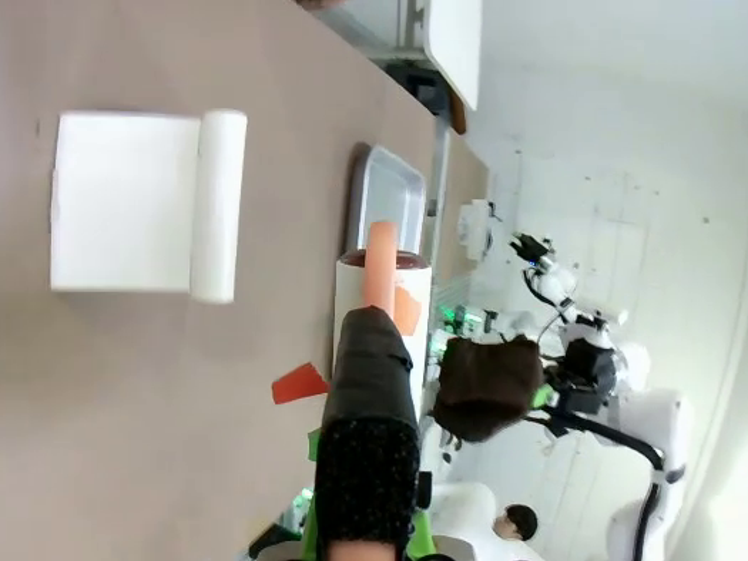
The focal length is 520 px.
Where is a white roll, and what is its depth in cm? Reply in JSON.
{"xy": [221, 143], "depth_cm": 27.3}
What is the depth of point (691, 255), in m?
3.239
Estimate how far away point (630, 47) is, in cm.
263.0
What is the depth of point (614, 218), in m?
3.523
